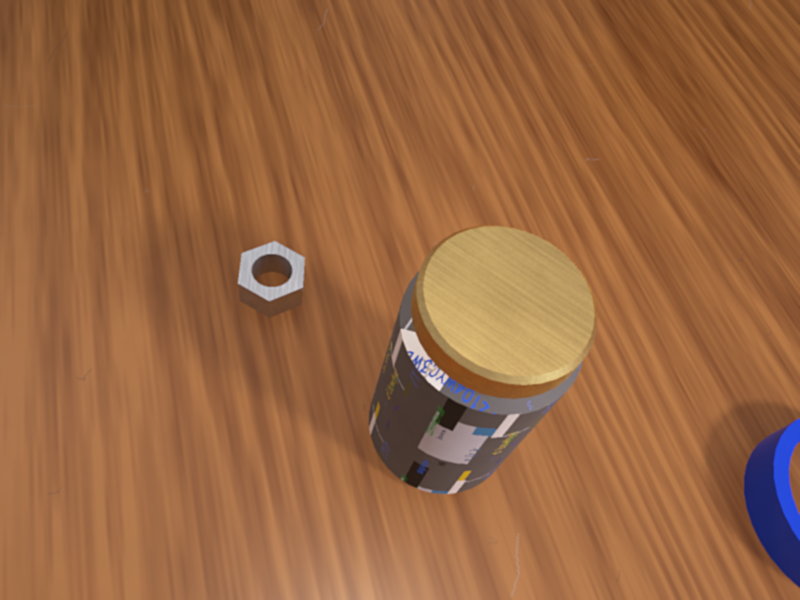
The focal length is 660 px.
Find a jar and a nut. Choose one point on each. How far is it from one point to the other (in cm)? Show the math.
Jar: pixel (478, 355), depth: about 20.7 cm
Nut: pixel (271, 263), depth: about 34.8 cm
Gap across the image: about 10.0 cm
Depth gap = 34.8 - 20.7 = 14.1 cm
Total distance = sqrt(gap across the image^2 + depth gap^2) = sqrt(10.0^2 + 14.1^2) = 17.3 cm
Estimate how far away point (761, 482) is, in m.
0.32
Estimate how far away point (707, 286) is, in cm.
39.8
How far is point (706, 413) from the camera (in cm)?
35.1
